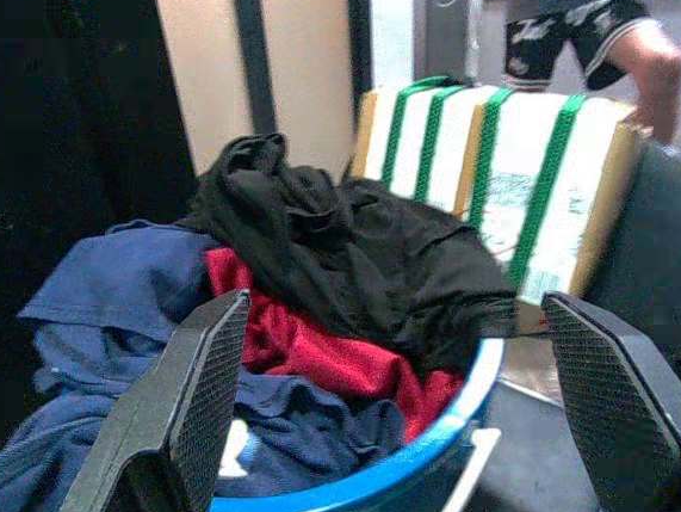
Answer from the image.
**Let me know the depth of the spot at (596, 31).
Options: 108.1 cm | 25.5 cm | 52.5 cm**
108.1 cm

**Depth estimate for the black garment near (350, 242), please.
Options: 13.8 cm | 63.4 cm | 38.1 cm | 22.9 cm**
38.1 cm

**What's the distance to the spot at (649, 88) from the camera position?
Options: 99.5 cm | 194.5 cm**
99.5 cm

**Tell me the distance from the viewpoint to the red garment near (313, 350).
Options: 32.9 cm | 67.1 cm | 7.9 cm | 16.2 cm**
32.9 cm

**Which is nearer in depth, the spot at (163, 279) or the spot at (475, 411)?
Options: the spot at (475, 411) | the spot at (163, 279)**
the spot at (475, 411)

